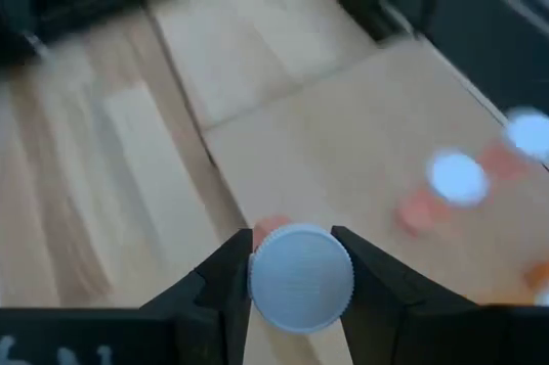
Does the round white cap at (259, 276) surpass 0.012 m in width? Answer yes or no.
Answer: Yes.
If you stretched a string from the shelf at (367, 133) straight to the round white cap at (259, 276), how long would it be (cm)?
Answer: Around 17.7 cm.
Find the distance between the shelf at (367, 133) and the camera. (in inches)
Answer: 9.1 in, roughly.
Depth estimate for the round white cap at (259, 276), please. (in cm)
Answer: About 8.2 cm.
